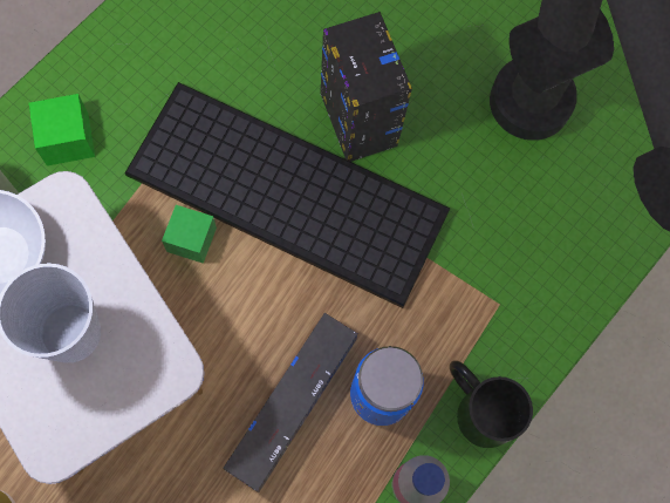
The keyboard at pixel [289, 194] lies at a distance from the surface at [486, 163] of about 239 mm.
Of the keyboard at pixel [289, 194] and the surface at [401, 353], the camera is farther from the keyboard at pixel [289, 194].
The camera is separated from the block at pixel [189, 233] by 1096 mm.
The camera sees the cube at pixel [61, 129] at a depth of 1113 mm.
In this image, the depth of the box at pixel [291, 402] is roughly 1056 mm.
